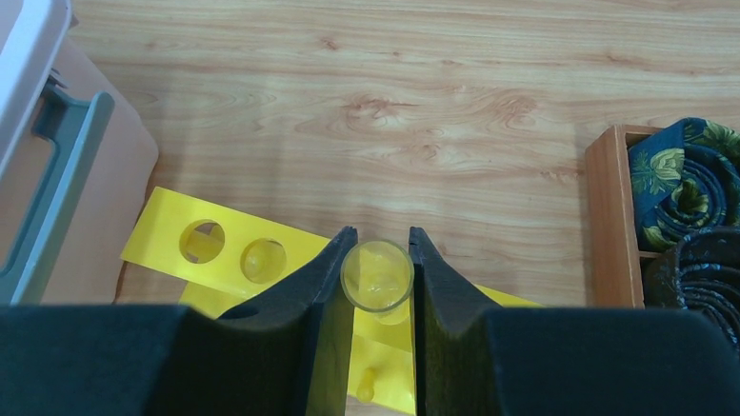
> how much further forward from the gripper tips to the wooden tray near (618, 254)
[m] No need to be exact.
Still 0.05m.
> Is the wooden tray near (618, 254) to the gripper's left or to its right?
The answer is right.
